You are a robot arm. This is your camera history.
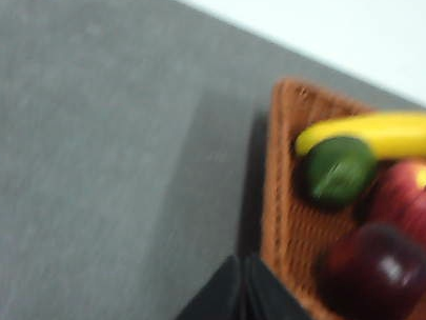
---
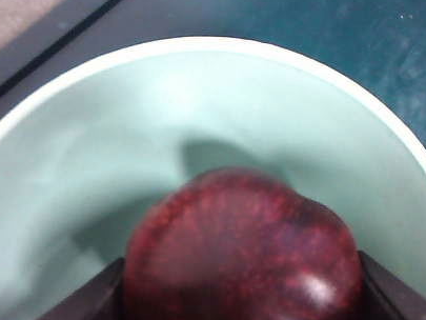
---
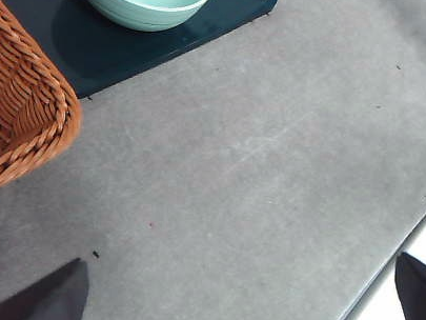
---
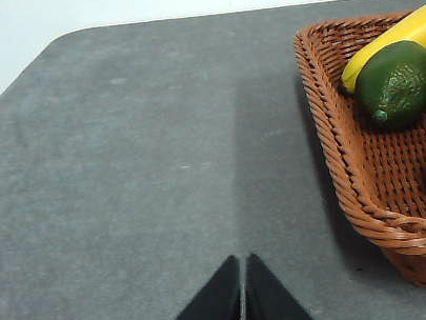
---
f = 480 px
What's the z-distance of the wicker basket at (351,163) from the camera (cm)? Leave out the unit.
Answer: 24.9
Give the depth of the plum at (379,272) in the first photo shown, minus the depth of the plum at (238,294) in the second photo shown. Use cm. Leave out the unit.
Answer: 18.6
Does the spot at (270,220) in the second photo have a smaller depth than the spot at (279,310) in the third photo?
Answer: yes
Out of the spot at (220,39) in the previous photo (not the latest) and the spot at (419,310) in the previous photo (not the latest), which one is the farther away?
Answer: spot at (220,39) in the previous photo (not the latest)
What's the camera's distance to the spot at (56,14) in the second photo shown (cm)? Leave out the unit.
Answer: 16.7
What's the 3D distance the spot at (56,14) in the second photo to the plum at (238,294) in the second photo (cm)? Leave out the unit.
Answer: 12.1
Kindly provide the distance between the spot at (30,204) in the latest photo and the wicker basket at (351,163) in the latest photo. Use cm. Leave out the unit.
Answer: 24.0
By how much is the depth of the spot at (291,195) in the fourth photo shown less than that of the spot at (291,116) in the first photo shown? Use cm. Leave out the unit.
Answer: 12.6
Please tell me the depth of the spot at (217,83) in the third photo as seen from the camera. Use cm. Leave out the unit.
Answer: 42.8
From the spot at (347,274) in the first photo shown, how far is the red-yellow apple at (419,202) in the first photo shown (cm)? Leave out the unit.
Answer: 9.5
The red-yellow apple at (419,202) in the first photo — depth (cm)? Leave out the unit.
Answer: 34.3
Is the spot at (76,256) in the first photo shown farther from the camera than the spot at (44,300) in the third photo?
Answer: yes
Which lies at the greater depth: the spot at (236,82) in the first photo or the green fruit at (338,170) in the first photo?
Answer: spot at (236,82) in the first photo
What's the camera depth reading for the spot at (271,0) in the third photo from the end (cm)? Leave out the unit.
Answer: 17.6
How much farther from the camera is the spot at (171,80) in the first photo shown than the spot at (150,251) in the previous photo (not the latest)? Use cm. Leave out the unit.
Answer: 16.5
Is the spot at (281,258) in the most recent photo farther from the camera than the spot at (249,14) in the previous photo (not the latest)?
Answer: no
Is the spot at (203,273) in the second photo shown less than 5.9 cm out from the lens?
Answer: no
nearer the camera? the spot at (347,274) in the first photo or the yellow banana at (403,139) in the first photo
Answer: spot at (347,274) in the first photo
